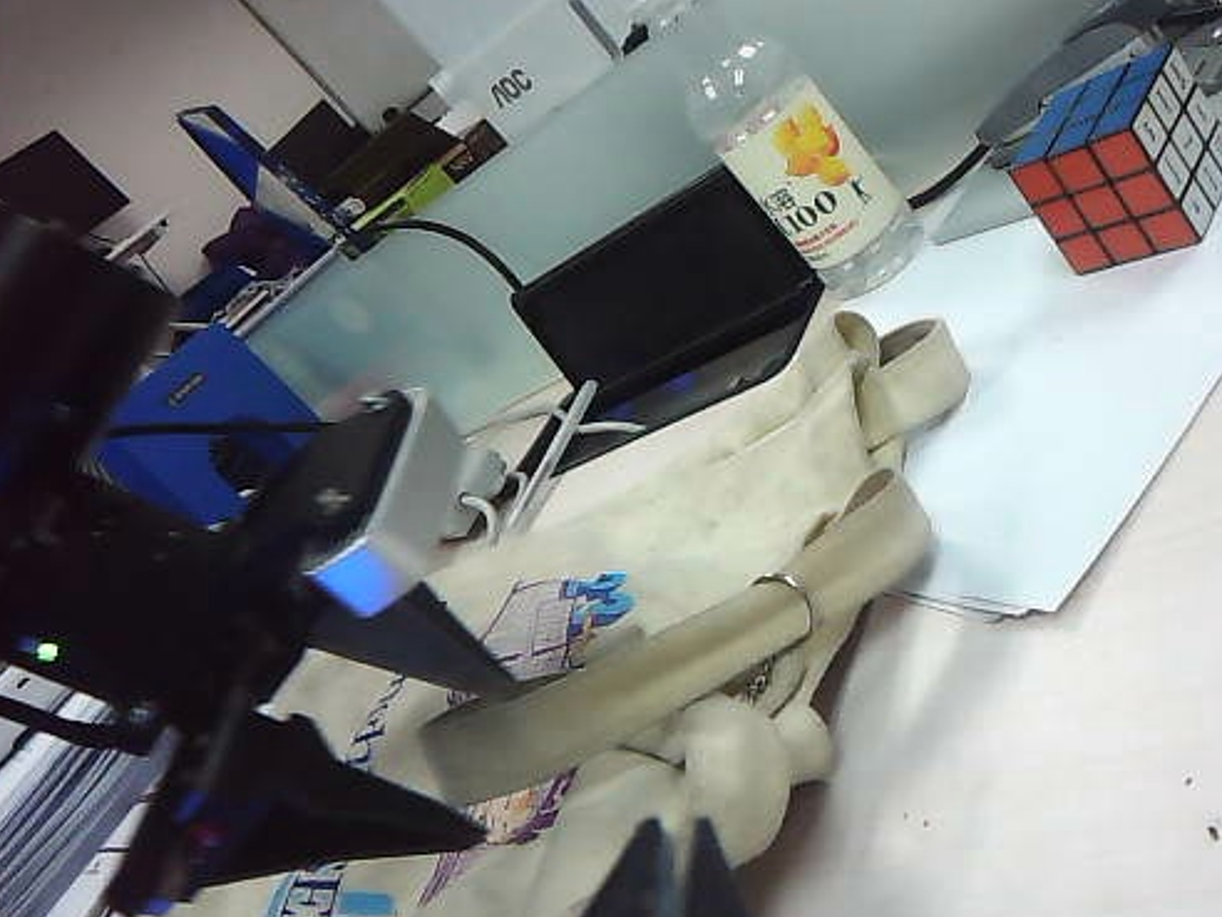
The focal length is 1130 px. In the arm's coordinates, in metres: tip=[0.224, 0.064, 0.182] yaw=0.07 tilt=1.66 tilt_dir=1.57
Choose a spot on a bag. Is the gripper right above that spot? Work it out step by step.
Bag: at (716, 493)
Spot straight below the gripper: below the image
Error right in the image ≈ -0.134 m
Error up in the image ≈ 0.370 m
Image right, in the arm's axes = (cos(yaw), sin(yaw)) = (cos(0.07), sin(0.07)) = (0.998, 0.070)
Image up, in the arm's axes = (-sin(yaw), cos(yaw)) = (-0.070, 0.998)
Move = error right × image right + error up × image up = -0.134 × (0.998, 0.070) + 0.370 × (-0.070, 0.998) = (-0.160, 0.360) m
New position = tip + move = (0.224, 0.064) + (-0.160, 0.360) = (0.064, 0.424) m
Distance to move = √((-0.160)² + 0.360²) = 0.394 m
Lined up (within 0.02 m)? 0.394 ≥ 0.02, so no
